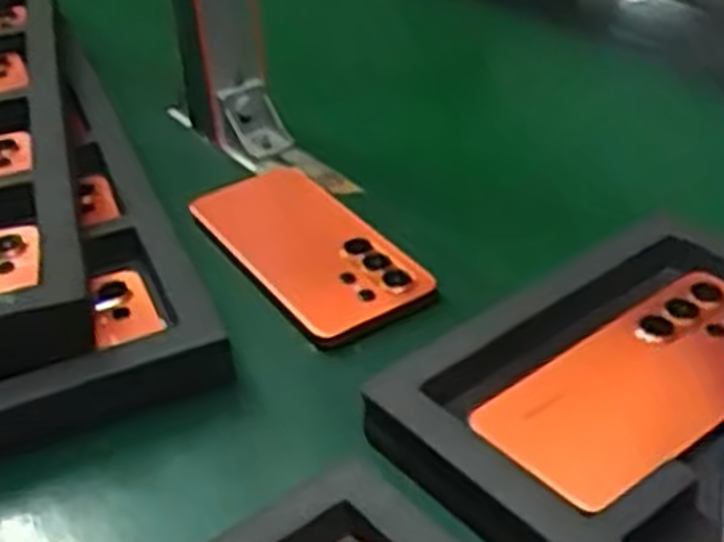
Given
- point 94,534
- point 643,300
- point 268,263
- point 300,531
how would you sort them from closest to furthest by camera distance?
point 300,531 < point 94,534 < point 643,300 < point 268,263

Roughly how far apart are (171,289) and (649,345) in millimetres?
254

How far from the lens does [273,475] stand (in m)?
0.506

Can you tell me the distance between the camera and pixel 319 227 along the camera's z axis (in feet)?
2.040

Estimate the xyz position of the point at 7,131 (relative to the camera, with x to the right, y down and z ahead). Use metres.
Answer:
(-0.222, -0.087, 0.650)

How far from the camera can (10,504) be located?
482 millimetres

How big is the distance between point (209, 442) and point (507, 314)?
158mm

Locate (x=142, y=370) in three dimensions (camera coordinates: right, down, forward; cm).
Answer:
(-10.6, 4.8, 50.5)

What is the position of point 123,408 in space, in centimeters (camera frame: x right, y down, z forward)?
(-11.6, 6.7, 50.6)

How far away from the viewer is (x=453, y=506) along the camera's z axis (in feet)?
1.457

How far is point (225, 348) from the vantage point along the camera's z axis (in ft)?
1.705

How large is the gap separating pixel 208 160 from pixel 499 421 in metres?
0.333

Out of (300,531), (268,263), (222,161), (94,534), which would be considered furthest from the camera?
(222,161)

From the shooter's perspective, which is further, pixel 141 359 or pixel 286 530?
pixel 141 359

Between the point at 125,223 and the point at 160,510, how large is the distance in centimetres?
17.8

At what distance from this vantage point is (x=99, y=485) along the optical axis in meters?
0.493

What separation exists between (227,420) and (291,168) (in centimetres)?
23.3

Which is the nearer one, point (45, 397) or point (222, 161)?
point (45, 397)

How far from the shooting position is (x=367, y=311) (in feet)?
1.871

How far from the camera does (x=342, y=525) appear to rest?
42.5cm

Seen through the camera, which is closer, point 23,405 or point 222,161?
point 23,405

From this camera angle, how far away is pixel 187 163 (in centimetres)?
71.2

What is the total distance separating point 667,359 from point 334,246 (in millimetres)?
198
